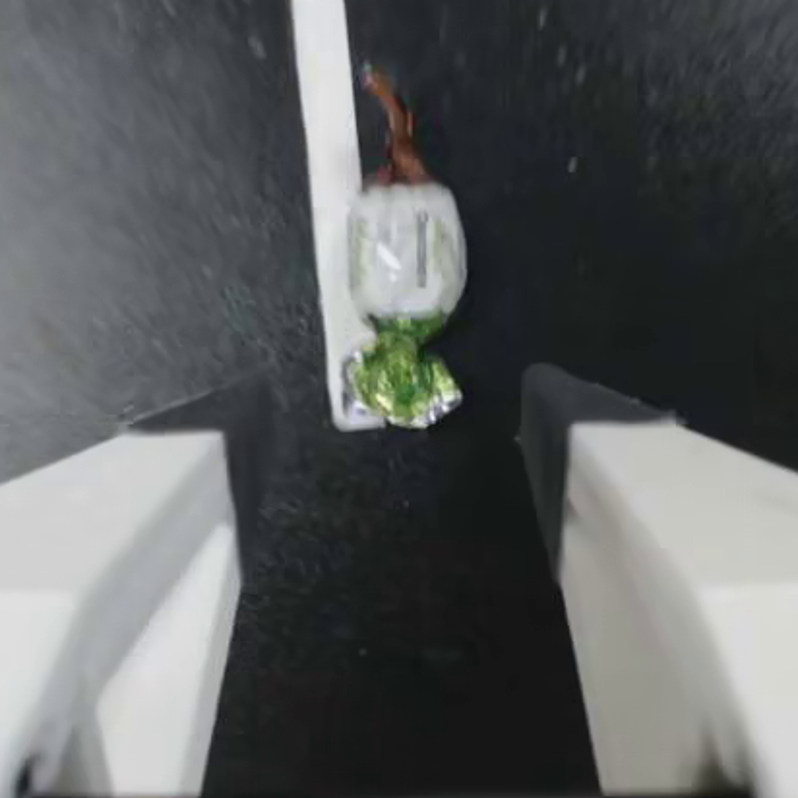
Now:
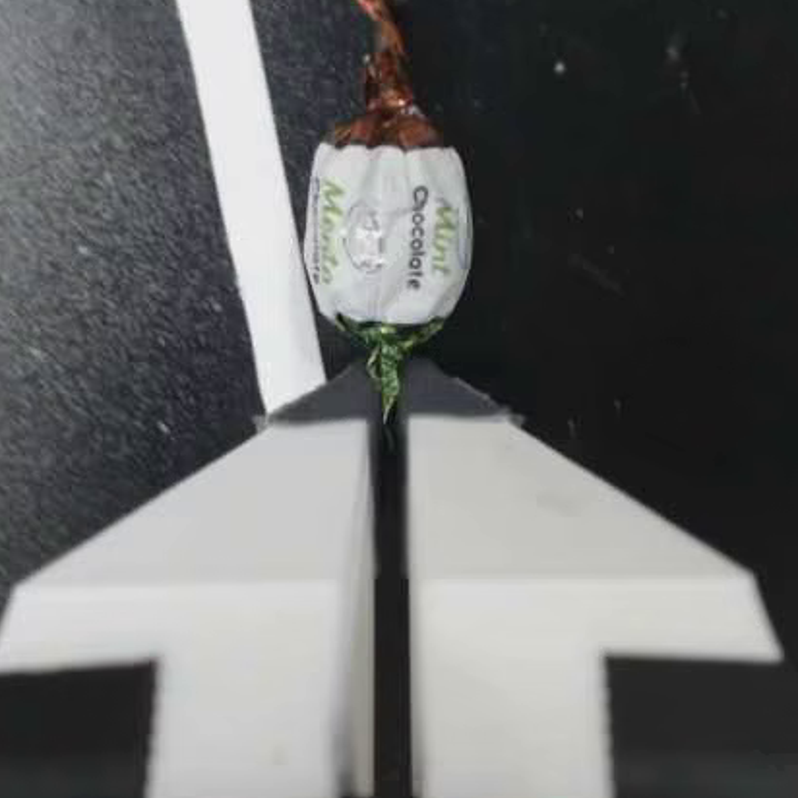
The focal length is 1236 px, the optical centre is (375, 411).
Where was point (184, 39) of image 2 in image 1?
[301, 104]
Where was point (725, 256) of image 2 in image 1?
[683, 294]
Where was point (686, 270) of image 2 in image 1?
[654, 302]
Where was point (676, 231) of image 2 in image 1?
[648, 272]
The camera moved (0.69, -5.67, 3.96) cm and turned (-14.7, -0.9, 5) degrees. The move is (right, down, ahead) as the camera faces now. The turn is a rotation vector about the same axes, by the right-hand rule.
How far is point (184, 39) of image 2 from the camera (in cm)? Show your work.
Match in image 1: (301, 104)
Lens distortion: small
With the camera's turn undone = (301, 104) rotated by (14.7, 0.9, -5) degrees = (270, -255)
Shift in y = -255 - 39 = -294 px
Pixels from centre = -255 - 411 = -666 px
Depth = (focal length * move down - pixels from centre * move ahead) / shift = (1236 * (-5.67) - (-666) * 3.96) / (-294) = (-7008.12 - (-2637.36)) / (-294) = -4370.76 / (-294) = 14.9 cm
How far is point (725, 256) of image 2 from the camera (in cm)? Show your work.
Match in image 1: (683, 294)
Lens distortion: small
With the camera's turn undone = (683, 294) rotated by (14.7, 0.9, -5) degrees = (697, -72)
Shift in y = -72 - 256 = -328 px
Pixels from centre = -72 - 411 = -483 px
Depth = (focal length * move down - pixels from centre * move ahead) / shift = (1236 * (-5.67) - (-483) * 3.96) / (-328) = (-7008.12 - (-1912.68)) / (-328) = -5095.44 / (-328) = 15.5 cm
